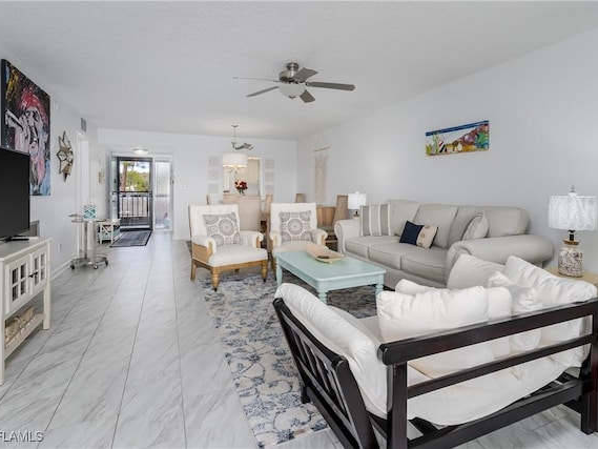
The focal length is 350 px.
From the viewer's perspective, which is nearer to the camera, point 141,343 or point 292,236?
point 141,343

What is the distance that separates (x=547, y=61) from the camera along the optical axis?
318cm

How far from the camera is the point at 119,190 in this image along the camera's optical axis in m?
9.79

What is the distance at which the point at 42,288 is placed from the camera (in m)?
2.78

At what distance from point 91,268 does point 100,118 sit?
2944mm

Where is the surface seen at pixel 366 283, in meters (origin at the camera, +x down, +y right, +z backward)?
(0.51, 0.59, -3.03)

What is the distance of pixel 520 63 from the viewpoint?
11.2 feet

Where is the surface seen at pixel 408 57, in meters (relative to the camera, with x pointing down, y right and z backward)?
(-1.63, 1.07, -3.37)

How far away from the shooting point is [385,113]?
5.50 m

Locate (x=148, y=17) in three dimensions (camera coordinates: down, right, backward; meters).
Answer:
(-1.55, -1.12, -2.62)

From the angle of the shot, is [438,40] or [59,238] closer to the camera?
[438,40]

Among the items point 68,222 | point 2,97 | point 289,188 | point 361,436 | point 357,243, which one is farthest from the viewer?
point 289,188

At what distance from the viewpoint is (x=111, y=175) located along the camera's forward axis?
9.48 metres

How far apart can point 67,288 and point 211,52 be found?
304 cm

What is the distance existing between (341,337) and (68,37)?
3401 millimetres

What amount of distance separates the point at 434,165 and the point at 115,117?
5.49m

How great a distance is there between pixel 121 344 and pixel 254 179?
7.10 metres

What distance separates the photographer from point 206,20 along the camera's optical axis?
2656mm

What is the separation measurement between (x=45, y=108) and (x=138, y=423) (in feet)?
13.2

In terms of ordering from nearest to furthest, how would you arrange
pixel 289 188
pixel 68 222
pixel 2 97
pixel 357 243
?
pixel 2 97, pixel 357 243, pixel 68 222, pixel 289 188

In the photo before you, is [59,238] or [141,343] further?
[59,238]

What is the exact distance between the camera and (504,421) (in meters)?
1.37

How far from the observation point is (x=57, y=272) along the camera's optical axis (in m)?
4.58
